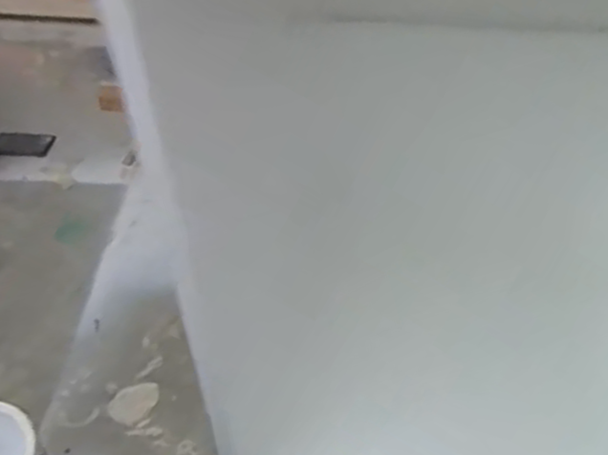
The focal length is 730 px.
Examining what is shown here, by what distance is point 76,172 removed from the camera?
1.524m

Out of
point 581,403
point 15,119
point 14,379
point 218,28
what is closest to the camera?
point 218,28

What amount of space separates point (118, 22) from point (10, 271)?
0.976 metres

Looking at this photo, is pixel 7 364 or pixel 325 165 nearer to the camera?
pixel 325 165

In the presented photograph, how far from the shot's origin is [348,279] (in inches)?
42.28

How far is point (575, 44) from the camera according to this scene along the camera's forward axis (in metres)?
0.957

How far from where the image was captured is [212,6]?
0.870 meters

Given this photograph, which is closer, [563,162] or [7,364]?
[563,162]

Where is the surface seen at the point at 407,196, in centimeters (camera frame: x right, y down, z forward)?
(15.3, -4.6, 106.4)

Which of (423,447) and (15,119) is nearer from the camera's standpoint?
(423,447)

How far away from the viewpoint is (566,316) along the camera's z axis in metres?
1.025

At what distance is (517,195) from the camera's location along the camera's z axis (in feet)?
3.420

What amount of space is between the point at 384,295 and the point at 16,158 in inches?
35.36

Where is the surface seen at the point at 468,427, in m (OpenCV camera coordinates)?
(0.242, 0.294, 1.049)

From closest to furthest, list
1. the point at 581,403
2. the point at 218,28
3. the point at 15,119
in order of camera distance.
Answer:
the point at 218,28 → the point at 581,403 → the point at 15,119

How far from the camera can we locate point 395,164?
1.051 meters

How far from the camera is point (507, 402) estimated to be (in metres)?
1.040

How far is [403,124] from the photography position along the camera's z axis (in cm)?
103.2

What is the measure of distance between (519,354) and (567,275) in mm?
136

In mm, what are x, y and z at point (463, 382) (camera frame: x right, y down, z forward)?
(237, 231, 1063)

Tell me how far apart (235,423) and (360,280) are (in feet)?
0.873

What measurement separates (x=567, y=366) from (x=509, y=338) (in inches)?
3.65

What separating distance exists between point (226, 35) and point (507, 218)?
0.469m
